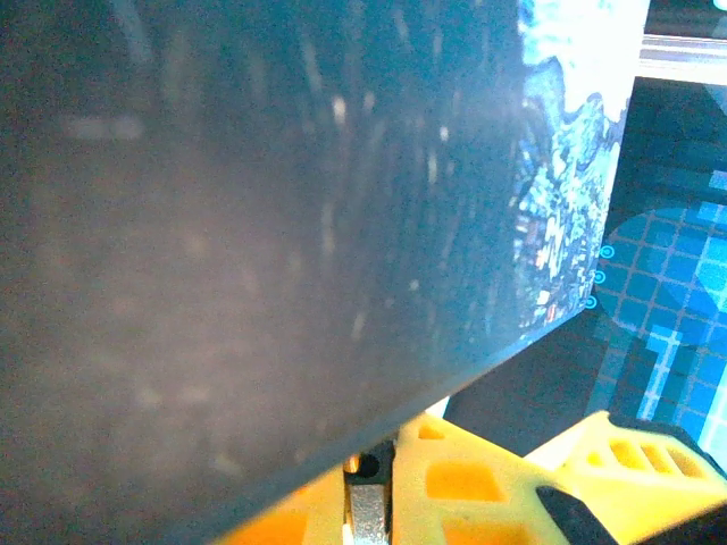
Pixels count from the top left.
How much distance separates the camera from pixel (x=685, y=117) in centimetres?

Approx. 58.9 centimetres.

What's the camera depth reading for pixel (x=638, y=209) in centimetres?

Approx. 59.9 centimetres.

Is it more than 20 centimetres from the camera to pixel (x=687, y=370)? (Y/N)

Y.

Please identify which of pixel (x=705, y=74) and pixel (x=636, y=506) is nearest the camera.

Pixel (x=636, y=506).

